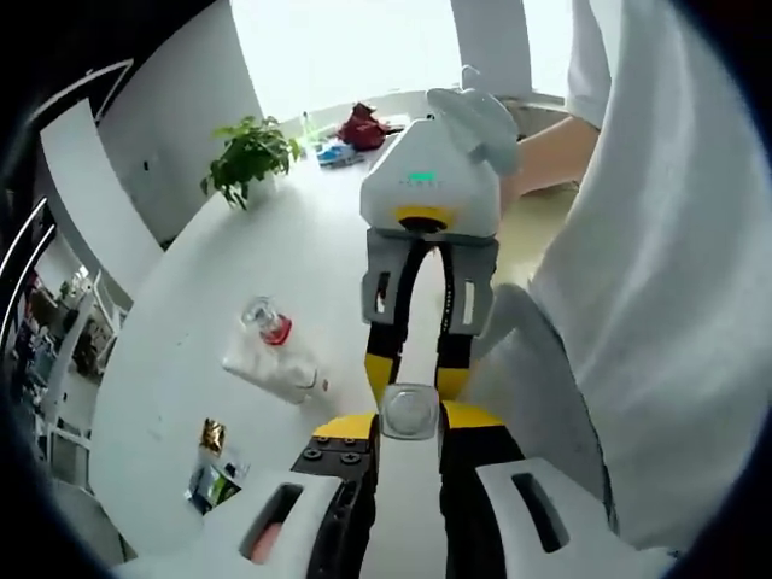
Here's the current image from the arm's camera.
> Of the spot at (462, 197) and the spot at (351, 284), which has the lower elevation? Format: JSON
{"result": "spot at (351, 284)"}
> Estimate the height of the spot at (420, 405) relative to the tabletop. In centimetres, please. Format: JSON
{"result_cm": 22.9}
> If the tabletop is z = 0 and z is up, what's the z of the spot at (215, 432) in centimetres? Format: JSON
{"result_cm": 0.0}
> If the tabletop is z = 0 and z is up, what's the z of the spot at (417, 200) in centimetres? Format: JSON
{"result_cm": 29.3}
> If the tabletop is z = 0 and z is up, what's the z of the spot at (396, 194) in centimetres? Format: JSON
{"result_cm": 29.6}
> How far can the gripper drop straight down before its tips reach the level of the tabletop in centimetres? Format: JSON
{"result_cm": 22.4}
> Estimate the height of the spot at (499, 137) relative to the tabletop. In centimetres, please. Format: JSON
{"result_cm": 31.5}
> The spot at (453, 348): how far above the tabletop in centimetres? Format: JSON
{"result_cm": 20.1}
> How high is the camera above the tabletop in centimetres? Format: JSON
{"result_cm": 35.0}
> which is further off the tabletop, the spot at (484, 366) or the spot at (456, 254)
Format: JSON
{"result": "spot at (456, 254)"}
